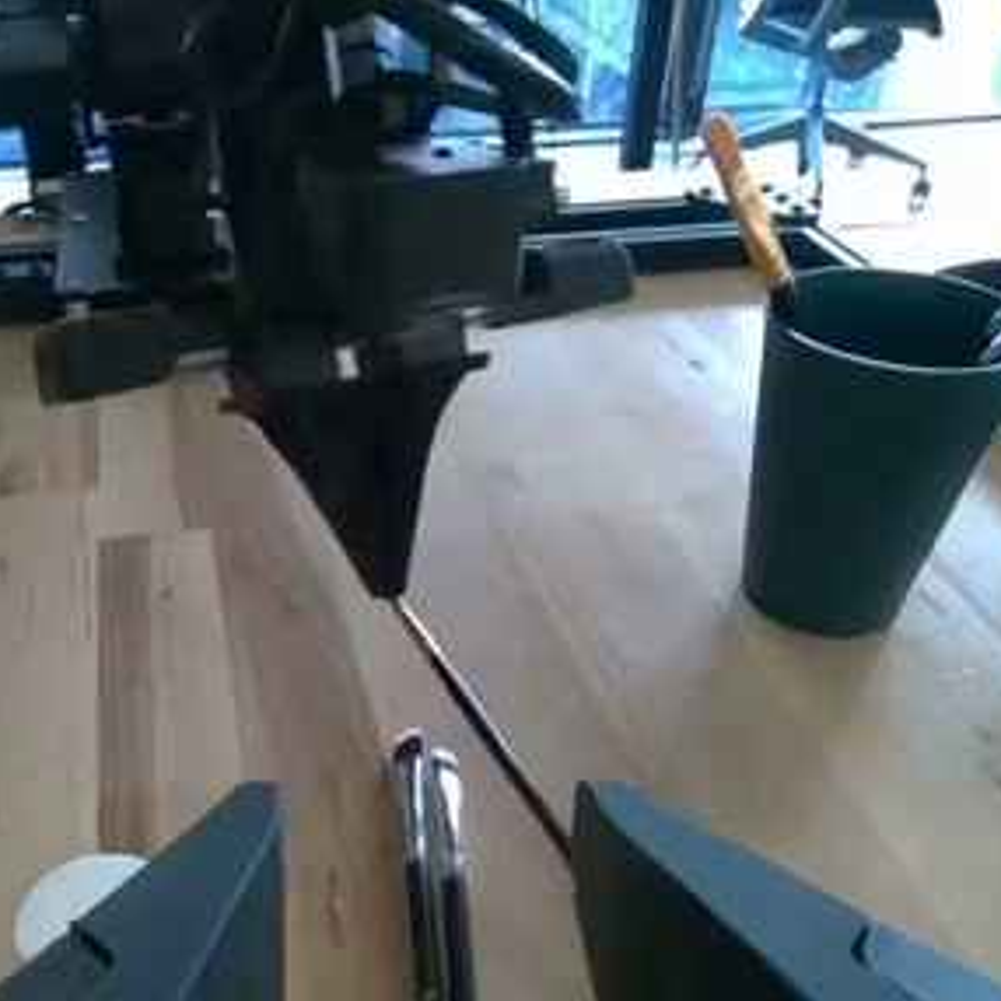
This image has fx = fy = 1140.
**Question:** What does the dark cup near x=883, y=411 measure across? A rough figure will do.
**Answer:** 0.07 metres.

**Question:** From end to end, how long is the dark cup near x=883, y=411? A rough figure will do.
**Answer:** 0.12 metres.

